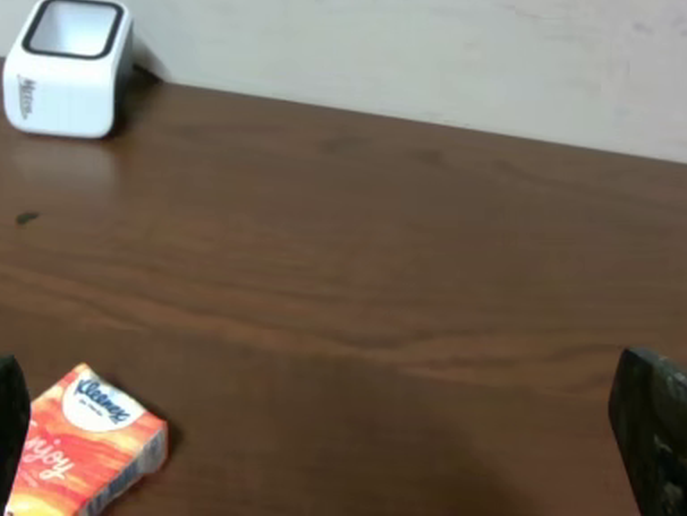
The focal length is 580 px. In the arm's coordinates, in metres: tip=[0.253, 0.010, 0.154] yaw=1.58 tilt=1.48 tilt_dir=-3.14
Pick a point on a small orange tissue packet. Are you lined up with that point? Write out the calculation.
Small orange tissue packet: at (97, 438)
Going straight down, the gripper lands: below the picture
Gap right in the picture ≈ -0.071 m
Gap up in the picture ≈ 0.081 m
Picture right, in the arm's axes = (cos(yaw), sin(yaw)) = (cos(1.58), sin(1.58)) = (-0.009, 1.000)
Picture up, in the arm's axes = (-sin(yaw), cos(yaw)) = (-1.000, -0.009)
Move = gap right × picture right + gap up × picture up = -0.071 × (-0.009, 1.000) + 0.081 × (-1.000, -0.009) = (-0.080, -0.072) m
New position = tip + move = (0.253, 0.010) + (-0.080, -0.072) = (0.173, -0.062) m
Distance to move = √((-0.080)² + (-0.072)²) = 0.108 m
Lined up (within 0.02 m)? 0.108 ≥ 0.02, so no
